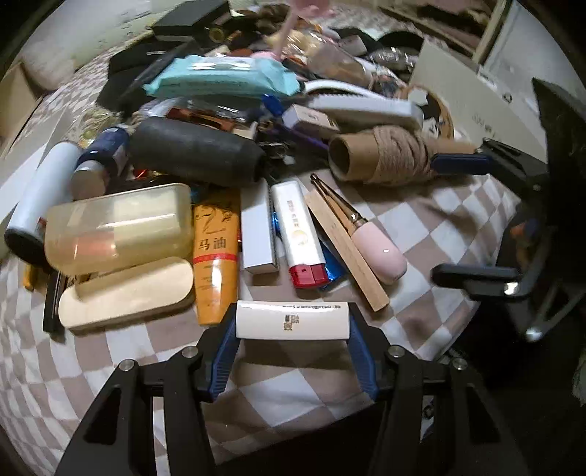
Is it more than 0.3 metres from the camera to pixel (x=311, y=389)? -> No.
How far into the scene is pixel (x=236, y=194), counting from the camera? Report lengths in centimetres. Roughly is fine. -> 17 centimetres.
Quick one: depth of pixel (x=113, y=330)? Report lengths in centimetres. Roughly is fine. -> 14 centimetres.
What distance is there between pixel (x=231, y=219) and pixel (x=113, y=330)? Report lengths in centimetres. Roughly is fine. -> 14 centimetres.
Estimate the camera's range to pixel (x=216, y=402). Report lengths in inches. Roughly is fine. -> 5 inches.
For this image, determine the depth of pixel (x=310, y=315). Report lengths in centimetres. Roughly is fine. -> 10 centimetres.
